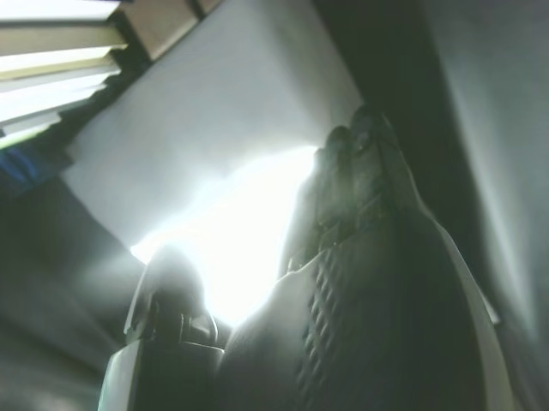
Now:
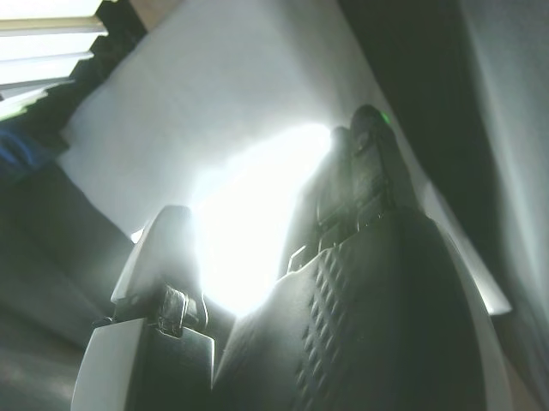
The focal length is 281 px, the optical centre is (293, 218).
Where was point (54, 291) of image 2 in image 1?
[52, 303]
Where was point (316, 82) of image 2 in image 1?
[309, 108]
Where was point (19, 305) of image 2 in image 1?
[17, 316]
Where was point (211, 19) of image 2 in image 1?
[213, 51]
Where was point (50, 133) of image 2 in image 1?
[56, 149]
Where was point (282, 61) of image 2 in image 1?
[278, 89]
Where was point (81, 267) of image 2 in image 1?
[79, 279]
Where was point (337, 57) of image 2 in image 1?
[328, 85]
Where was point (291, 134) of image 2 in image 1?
[286, 154]
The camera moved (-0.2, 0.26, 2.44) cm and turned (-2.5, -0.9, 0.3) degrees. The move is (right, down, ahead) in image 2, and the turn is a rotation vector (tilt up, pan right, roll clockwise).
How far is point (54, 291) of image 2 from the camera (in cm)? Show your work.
Match in image 1: (52, 303)
Lens distortion: small
Corrected for the turn = (52, 303) rotated by (2.5, 0.9, -0.3) degrees = (63, 290)
Shift in x = 63 - 54 = 9 px, too small to triangulate
Depth by eye: about 65.3 cm
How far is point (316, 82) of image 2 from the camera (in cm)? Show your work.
Match in image 1: (309, 108)
Lens distortion: small
Corrected for the turn = (309, 108) rotated by (2.5, 0.9, -0.3) degrees = (313, 93)
Shift in y = 93 - 82 = 11 px
Pixels from centre = 93 - 218 = -125 px
Depth = (focal length * move down - pixels from centre * move ahead) / shift = (281 * 0.26 - (-125) * 2.44) / 11 = (73.06 - (-305)) / 11 = 378.06 / 11 = 34.4 cm
